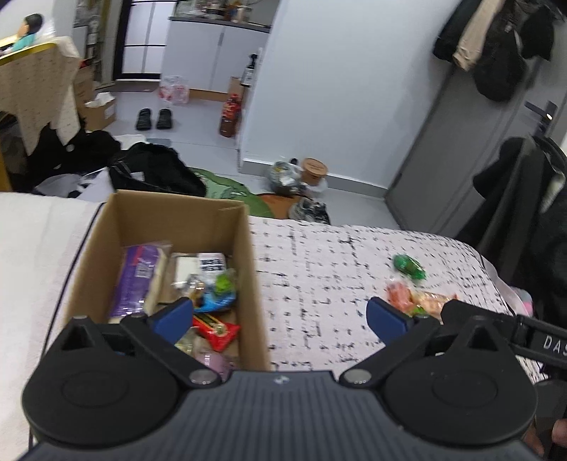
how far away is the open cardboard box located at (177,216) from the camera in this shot approximately 11.1 inches
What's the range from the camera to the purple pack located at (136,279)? approximately 9.3 inches
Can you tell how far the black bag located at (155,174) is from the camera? approximately 34.4 inches
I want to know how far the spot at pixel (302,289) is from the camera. approximately 13.9 inches
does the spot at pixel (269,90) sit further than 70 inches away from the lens no
